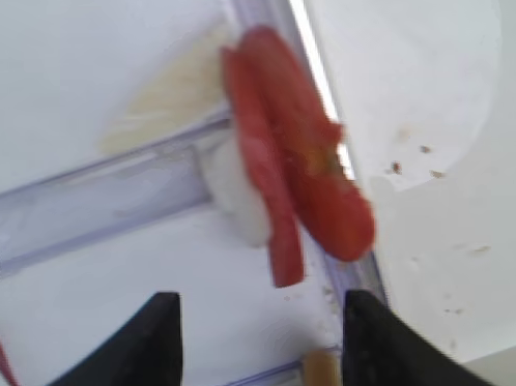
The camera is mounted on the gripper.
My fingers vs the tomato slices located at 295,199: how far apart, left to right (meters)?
0.013 meters right
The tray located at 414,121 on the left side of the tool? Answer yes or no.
no
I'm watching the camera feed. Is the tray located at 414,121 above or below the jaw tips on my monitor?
above
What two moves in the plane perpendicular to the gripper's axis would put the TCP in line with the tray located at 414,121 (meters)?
0.069 meters right, 0.025 meters up
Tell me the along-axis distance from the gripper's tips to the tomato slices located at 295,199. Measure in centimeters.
7.0 centimeters
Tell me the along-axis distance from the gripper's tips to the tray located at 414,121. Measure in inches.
4.8 inches
